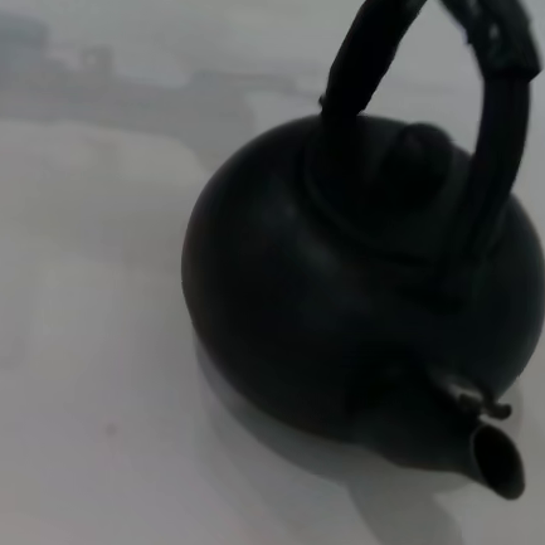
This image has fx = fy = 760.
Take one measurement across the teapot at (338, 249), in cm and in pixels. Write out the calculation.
Physical size ~ 12.7 cm
Edge pixels: (183, 249), (541, 249)
Apparent size = 541 - 183 = 358 px
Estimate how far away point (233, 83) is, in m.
0.434
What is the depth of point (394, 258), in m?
0.238
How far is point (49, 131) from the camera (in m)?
0.381
